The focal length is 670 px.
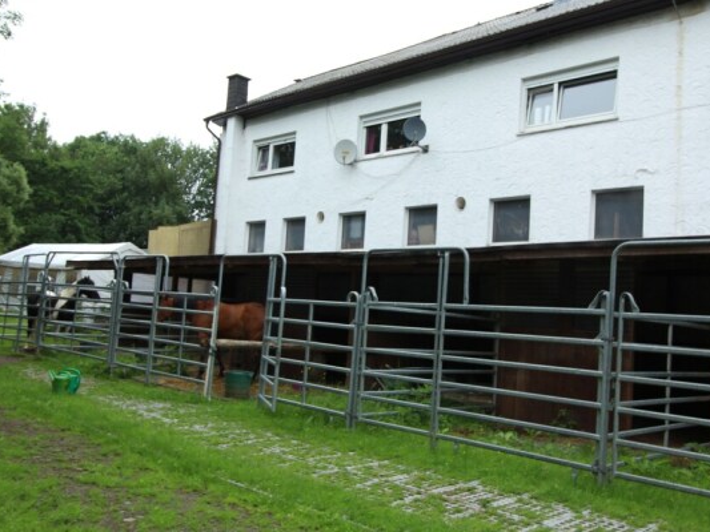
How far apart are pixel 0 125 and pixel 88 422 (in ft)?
121

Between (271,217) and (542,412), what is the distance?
10604mm

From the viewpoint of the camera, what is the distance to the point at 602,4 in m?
11.5

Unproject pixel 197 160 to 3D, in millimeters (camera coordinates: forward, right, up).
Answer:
(55922, -12929, 8725)

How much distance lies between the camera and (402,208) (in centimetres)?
1485

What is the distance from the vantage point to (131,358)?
14313mm

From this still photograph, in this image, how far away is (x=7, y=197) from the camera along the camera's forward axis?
118 ft

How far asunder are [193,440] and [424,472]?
2560 mm

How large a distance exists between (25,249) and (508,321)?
83.9 ft

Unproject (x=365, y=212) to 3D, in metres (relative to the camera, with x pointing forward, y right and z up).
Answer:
(15.68, 0.25, 1.26)

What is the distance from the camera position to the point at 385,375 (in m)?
7.83

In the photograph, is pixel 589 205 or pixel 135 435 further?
pixel 589 205

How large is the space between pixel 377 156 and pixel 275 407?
317 inches

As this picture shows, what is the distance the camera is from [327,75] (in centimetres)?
2068

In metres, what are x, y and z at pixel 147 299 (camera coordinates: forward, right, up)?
(23.61, -7.20, -1.18)

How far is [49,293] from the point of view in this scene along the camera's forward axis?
15961 millimetres

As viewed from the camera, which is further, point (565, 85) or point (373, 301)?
point (565, 85)

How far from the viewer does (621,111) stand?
11441 millimetres

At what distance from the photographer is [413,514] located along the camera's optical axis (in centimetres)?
503

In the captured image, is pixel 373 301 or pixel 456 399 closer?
pixel 373 301

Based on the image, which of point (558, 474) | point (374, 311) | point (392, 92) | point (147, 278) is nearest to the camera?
point (558, 474)

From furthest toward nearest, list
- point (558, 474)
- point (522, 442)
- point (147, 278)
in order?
point (147, 278) → point (522, 442) → point (558, 474)

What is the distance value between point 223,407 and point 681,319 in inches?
246
